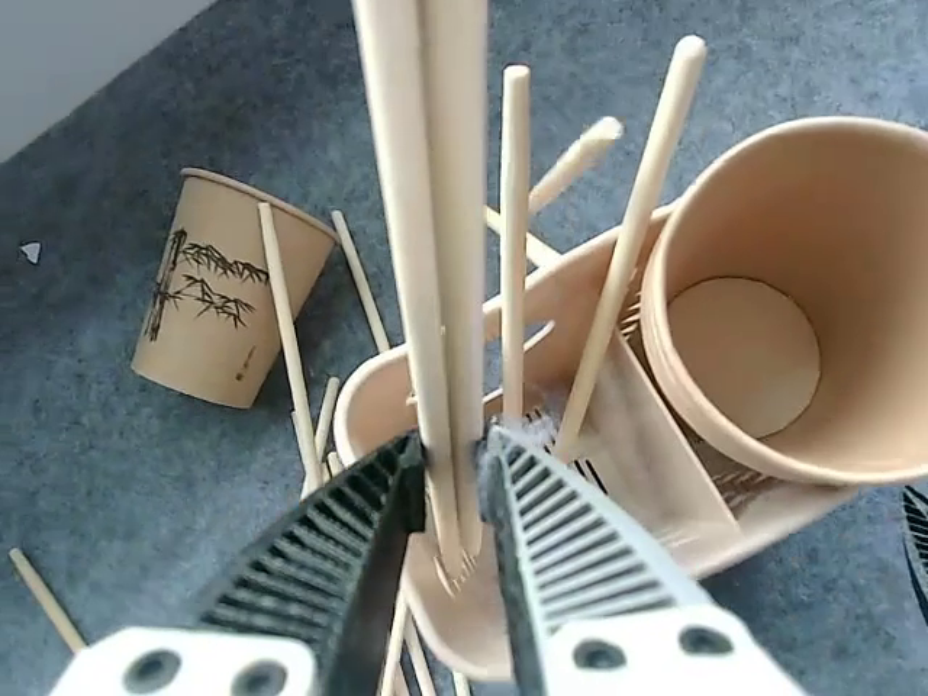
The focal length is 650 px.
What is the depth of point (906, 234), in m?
0.150
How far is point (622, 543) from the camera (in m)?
0.096
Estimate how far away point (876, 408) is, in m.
0.166
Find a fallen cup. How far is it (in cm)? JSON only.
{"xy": [218, 290], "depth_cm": 27.4}
